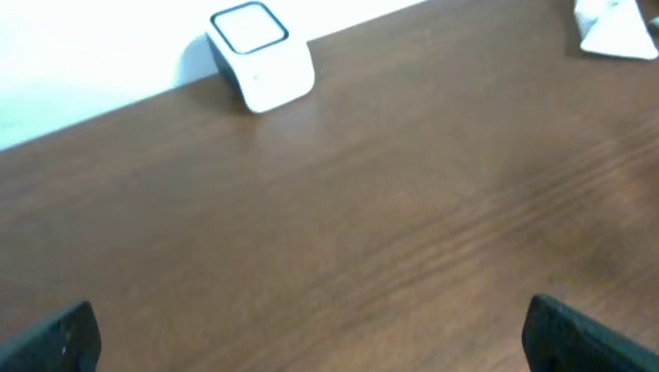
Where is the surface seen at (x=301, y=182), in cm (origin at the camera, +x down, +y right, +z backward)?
(-0.4, -2.6, -40.2)

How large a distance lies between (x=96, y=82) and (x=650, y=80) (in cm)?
63.1

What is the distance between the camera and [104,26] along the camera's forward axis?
493 mm

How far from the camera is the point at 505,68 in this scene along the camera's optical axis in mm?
510

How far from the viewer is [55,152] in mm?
490

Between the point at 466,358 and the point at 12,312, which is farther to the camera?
the point at 12,312

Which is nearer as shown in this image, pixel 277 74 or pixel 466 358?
pixel 466 358

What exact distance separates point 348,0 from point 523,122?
33.2 cm

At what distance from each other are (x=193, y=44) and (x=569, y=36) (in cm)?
48.4

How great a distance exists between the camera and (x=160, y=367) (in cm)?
28.3

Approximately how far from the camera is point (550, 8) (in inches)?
24.31

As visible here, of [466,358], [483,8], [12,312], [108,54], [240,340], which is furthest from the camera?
[483,8]

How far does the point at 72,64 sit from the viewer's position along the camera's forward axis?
499 mm

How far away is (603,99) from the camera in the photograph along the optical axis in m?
0.442

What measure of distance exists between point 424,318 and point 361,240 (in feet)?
0.257

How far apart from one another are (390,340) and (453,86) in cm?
31.8

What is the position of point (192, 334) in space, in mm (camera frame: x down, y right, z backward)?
(102, -95, -298)

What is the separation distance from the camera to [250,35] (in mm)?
487

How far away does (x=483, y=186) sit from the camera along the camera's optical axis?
0.372m

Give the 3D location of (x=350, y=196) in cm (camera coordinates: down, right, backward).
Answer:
(0.9, 1.8, -38.1)

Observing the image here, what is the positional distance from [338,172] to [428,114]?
0.415 feet

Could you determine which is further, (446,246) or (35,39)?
(35,39)

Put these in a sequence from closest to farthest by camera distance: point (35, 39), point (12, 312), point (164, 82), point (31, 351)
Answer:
point (31, 351) → point (12, 312) → point (35, 39) → point (164, 82)
